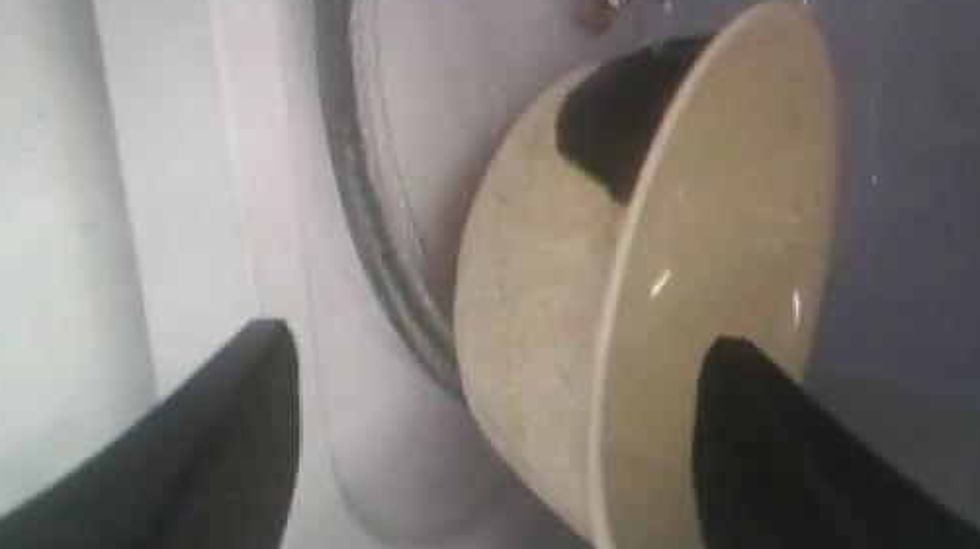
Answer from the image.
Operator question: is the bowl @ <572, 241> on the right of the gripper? yes
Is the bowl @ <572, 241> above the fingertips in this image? yes
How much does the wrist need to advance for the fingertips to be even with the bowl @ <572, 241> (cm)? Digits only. 5.5
